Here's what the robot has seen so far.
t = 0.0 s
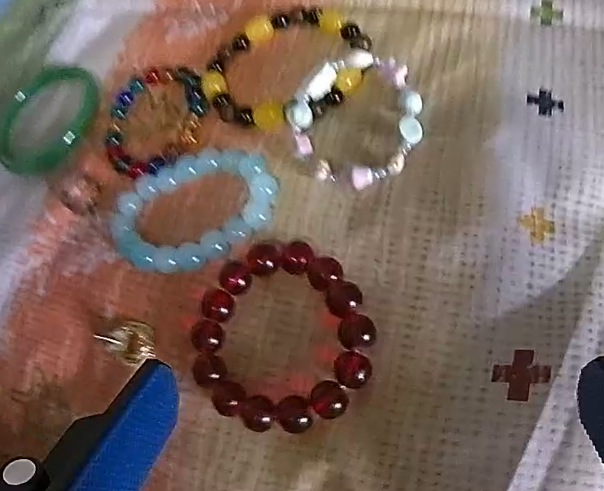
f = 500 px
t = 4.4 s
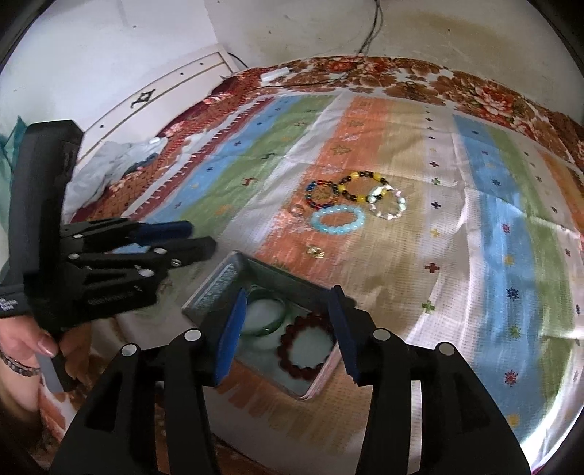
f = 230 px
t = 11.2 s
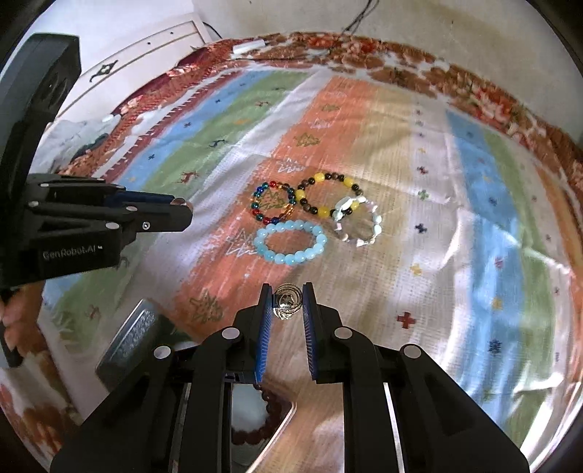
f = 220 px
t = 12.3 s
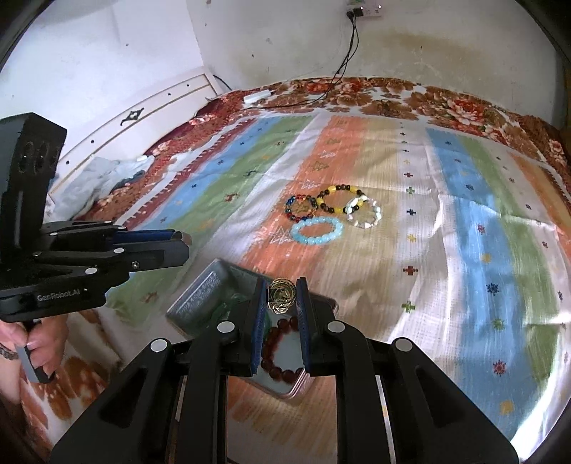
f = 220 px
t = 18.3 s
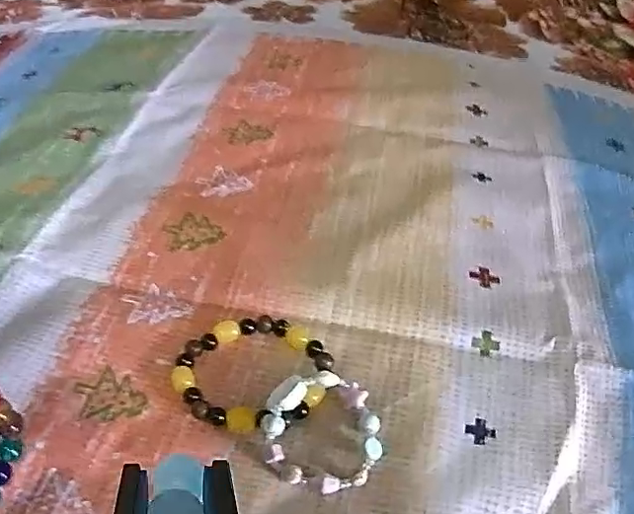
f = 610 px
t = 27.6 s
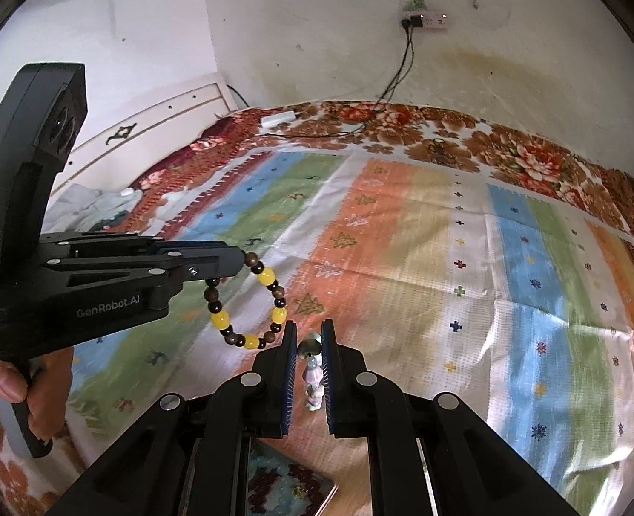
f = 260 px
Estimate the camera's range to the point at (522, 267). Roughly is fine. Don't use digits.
thirteen inches

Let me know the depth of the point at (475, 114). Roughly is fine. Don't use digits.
twenty-nine inches

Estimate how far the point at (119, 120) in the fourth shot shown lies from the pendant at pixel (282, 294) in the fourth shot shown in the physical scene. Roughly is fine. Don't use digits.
forty-four inches

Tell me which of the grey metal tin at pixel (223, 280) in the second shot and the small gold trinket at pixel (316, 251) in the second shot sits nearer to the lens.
the grey metal tin

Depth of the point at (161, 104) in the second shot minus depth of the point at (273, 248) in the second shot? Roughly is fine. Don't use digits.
nineteen inches

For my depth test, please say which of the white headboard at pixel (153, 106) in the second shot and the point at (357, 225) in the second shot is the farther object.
the white headboard at pixel (153, 106) in the second shot

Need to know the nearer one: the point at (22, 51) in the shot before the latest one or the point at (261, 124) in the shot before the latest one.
the point at (261, 124) in the shot before the latest one

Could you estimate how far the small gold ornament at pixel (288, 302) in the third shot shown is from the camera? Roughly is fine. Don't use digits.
five inches

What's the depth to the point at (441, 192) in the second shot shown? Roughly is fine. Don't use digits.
twelve inches

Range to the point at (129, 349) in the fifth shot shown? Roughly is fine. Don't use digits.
thirteen inches

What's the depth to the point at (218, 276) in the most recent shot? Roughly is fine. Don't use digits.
six inches

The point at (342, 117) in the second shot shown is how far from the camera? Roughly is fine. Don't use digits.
twenty-one inches

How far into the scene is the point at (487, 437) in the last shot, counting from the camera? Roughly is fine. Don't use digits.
two inches

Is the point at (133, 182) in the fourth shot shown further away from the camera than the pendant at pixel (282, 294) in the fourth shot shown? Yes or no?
yes

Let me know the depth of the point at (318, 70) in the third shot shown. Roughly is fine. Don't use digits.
twenty-one inches

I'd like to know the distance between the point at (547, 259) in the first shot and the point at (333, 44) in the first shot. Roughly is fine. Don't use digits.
six inches

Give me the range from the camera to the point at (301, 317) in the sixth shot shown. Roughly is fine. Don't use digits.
thirteen inches

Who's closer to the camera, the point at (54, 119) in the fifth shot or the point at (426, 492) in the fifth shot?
the point at (426, 492) in the fifth shot

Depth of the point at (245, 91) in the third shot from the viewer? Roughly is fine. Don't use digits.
nineteen inches

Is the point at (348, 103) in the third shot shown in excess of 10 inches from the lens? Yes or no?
yes

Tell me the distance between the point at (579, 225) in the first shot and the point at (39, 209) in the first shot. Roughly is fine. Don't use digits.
ten inches

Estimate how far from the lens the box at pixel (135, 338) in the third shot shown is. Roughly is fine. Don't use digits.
six inches

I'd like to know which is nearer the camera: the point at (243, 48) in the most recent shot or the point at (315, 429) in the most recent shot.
the point at (315, 429) in the most recent shot

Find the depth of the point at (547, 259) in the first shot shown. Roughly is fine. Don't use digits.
seven inches

